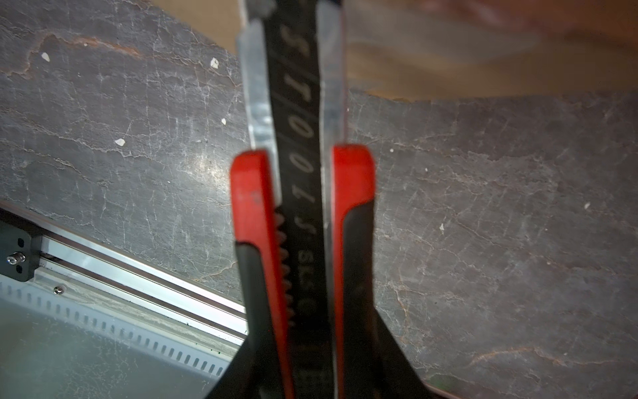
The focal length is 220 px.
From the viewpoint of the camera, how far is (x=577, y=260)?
0.787 feet

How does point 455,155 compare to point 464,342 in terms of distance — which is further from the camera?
point 464,342

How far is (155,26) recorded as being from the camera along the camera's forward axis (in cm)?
18.0

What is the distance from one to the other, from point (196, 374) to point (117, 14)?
0.385 m

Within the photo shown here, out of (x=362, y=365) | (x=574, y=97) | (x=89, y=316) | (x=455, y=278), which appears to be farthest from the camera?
(x=89, y=316)

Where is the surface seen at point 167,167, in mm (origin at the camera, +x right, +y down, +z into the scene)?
(-142, -24, 217)

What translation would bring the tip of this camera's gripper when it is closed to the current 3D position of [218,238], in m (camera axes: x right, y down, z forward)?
(-0.102, -0.005, 0.146)

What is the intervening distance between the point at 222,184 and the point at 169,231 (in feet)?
0.266

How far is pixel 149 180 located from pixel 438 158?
280 millimetres

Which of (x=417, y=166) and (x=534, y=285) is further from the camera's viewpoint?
(x=534, y=285)

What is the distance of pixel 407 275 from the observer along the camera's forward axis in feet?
0.823

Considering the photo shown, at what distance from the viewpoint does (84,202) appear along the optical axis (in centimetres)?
23.1

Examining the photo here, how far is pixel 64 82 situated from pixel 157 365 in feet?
1.066

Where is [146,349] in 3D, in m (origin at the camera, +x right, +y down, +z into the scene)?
(-0.220, 0.190, 0.292)

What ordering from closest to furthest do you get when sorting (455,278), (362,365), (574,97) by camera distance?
(362,365)
(574,97)
(455,278)

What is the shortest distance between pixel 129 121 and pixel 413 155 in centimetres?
26.2

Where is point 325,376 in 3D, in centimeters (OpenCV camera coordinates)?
(0.3, 4.8, 6.2)

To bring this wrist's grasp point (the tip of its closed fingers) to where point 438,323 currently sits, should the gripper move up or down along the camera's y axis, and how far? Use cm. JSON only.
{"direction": "down", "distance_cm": 9.7}

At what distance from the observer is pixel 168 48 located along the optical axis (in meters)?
0.185

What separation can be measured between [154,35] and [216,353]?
0.333 meters

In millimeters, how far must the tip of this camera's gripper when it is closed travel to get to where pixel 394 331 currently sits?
235

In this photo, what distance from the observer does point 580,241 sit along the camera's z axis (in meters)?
0.233

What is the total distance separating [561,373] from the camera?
0.962 ft

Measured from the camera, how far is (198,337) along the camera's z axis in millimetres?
285

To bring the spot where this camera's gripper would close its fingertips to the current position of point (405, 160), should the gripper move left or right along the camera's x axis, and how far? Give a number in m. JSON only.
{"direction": "right", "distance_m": 0.086}

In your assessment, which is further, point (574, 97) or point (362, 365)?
point (574, 97)

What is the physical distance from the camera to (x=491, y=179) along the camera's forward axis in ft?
0.704
